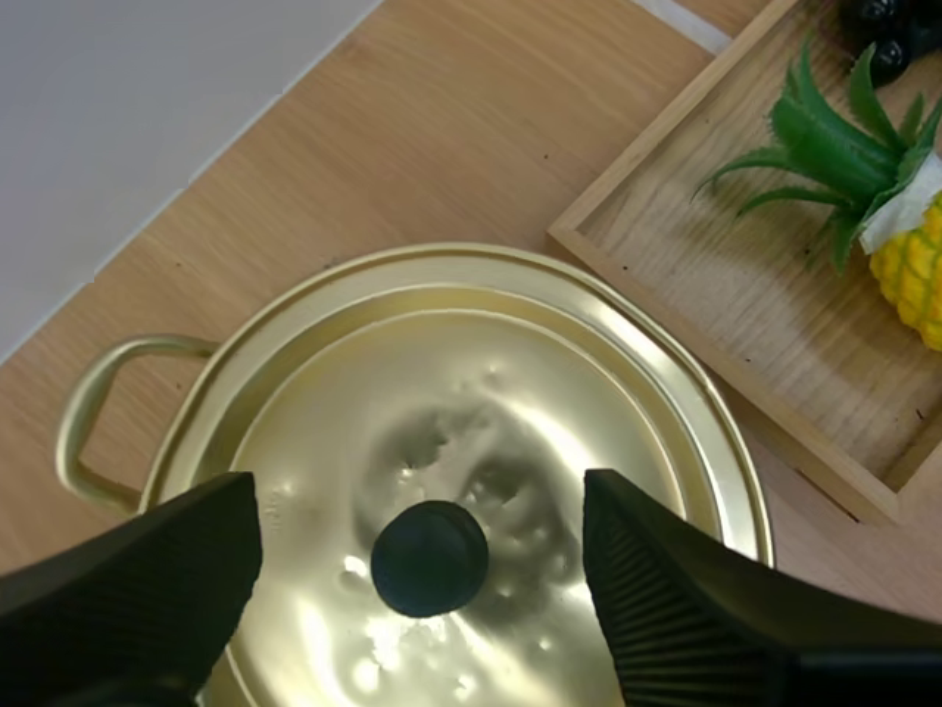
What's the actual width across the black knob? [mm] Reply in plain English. Maybe 29 millimeters.
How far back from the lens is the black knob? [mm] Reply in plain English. The camera is 126 millimeters from the black knob.
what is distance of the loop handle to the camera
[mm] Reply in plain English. Estimated at 152 millimeters.
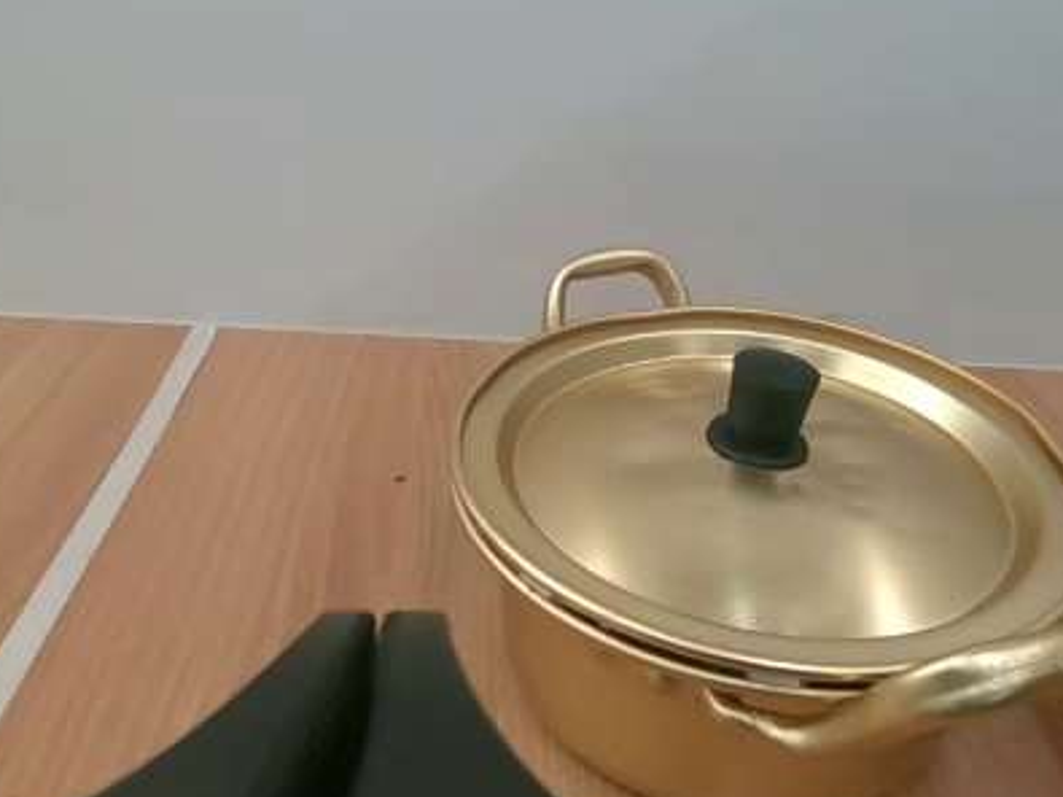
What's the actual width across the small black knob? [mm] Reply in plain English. Maybe 21 millimeters.
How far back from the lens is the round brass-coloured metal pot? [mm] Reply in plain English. The camera is 244 millimeters from the round brass-coloured metal pot.
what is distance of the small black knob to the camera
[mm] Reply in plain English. Estimated at 268 millimeters.
